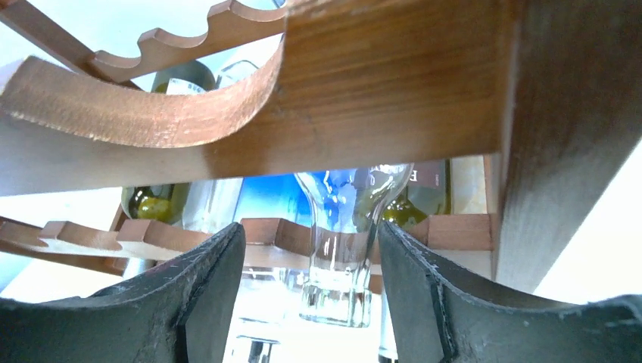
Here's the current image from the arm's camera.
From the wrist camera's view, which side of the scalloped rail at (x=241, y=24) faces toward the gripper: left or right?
right

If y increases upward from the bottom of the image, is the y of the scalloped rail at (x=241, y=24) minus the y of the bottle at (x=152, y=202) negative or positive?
positive

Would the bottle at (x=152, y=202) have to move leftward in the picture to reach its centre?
no

